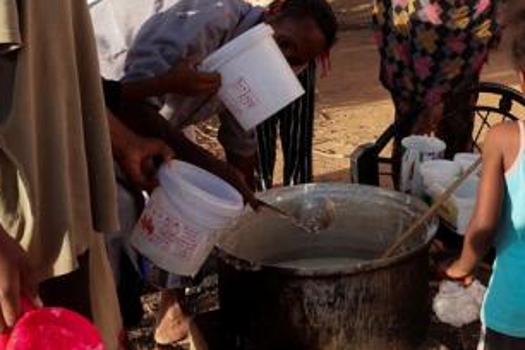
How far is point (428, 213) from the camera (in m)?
2.29
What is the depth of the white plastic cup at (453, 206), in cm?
270.7
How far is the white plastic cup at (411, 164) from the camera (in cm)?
302.1
